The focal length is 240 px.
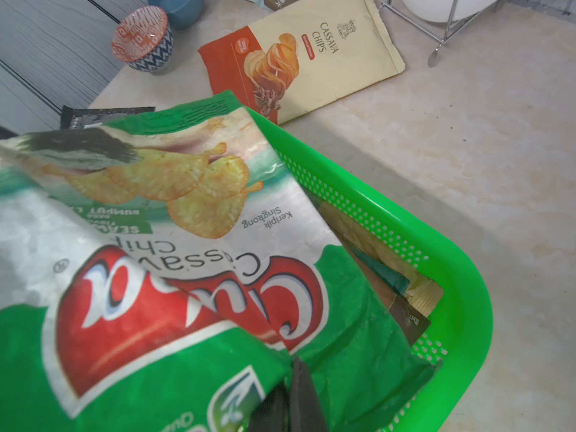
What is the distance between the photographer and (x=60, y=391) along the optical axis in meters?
0.072

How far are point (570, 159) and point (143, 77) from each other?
0.678 m

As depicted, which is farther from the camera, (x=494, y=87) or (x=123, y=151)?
(x=494, y=87)

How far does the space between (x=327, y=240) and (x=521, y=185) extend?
28.4cm

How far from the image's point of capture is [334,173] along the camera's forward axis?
0.245 meters

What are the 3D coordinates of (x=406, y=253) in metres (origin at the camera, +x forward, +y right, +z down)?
(0.229, 0.113, 0.034)

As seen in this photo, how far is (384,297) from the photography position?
225 millimetres

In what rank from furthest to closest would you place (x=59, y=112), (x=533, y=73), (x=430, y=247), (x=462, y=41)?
(x=59, y=112), (x=462, y=41), (x=533, y=73), (x=430, y=247)

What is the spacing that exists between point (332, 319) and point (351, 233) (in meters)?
0.139

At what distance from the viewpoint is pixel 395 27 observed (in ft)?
1.273

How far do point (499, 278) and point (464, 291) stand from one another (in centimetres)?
11.6

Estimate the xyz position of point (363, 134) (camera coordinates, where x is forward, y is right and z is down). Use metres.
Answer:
(0.351, 0.108, -0.107)

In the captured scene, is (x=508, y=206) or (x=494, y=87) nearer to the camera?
(x=508, y=206)

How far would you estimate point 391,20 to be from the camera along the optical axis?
15.48 inches

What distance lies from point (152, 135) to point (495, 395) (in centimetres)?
40.3

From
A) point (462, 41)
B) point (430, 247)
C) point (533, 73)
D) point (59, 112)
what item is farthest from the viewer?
point (59, 112)

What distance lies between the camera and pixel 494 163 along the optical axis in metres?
0.300

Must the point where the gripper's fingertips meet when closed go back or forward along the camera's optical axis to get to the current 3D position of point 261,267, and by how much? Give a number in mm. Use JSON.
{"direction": "forward", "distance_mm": 50}

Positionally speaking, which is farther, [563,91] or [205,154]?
[563,91]

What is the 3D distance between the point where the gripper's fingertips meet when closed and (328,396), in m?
0.031

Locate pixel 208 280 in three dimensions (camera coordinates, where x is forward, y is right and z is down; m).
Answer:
(0.128, -0.042, 0.033)

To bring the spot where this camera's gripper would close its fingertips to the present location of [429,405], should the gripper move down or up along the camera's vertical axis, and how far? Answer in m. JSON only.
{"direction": "down", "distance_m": 0.079}

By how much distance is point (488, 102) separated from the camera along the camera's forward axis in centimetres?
32.2

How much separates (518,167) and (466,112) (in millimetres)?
89

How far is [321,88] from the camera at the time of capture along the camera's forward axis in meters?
0.386

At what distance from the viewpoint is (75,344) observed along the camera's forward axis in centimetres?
7.8

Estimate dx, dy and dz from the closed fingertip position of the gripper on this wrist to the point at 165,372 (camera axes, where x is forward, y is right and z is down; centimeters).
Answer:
(-2.1, -3.8, -1.2)
